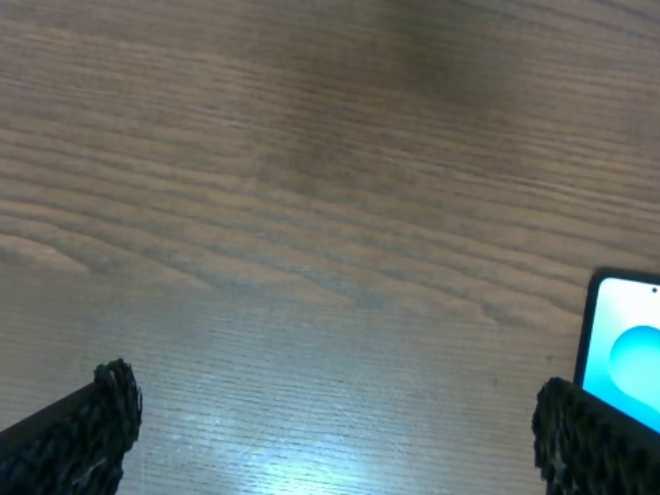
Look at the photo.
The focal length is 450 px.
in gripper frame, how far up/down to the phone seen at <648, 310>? Down: 0.083m.
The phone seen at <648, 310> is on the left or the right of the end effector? Right.
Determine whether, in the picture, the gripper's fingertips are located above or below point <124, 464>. Above.
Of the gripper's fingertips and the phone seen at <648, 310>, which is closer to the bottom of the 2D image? The gripper's fingertips.
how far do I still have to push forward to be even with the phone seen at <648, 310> 0.160m.
